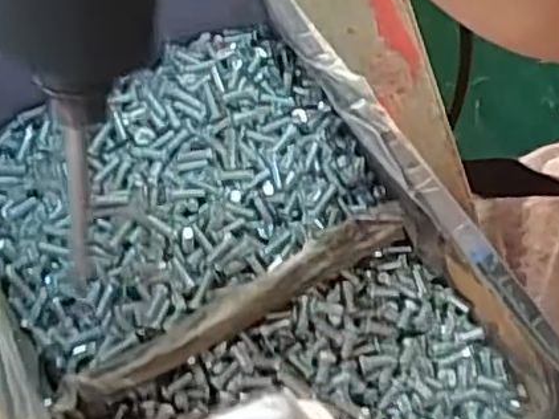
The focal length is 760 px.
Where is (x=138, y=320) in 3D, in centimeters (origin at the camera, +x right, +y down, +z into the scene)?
(-5.5, 4.4, 30.4)

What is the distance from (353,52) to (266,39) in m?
0.059

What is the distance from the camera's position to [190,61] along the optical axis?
35.6 cm

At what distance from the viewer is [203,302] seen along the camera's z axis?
0.303 metres

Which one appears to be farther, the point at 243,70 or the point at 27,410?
the point at 243,70

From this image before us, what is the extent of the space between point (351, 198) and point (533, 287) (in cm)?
12.8

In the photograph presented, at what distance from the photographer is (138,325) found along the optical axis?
304 millimetres

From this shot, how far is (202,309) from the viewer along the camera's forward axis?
11.72 inches

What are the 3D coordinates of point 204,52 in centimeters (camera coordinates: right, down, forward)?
(-3.5, -7.4, 36.0)

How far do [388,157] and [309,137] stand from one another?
0.158 feet

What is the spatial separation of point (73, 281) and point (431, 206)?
14.7 cm

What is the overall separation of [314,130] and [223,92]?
46mm

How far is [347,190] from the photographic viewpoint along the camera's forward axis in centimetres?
33.4

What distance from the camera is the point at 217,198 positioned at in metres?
0.329

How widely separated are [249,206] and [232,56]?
0.081 metres

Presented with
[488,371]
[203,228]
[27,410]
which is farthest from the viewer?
[203,228]

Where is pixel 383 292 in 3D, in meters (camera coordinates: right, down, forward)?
(0.041, 0.033, 0.298)

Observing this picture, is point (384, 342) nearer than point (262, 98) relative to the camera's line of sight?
Yes

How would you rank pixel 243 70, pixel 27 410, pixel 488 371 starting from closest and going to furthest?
pixel 27 410 → pixel 488 371 → pixel 243 70

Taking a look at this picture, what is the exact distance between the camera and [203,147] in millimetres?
341

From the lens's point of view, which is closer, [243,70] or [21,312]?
[21,312]

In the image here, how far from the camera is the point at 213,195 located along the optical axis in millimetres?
330

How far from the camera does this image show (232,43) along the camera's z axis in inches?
14.49
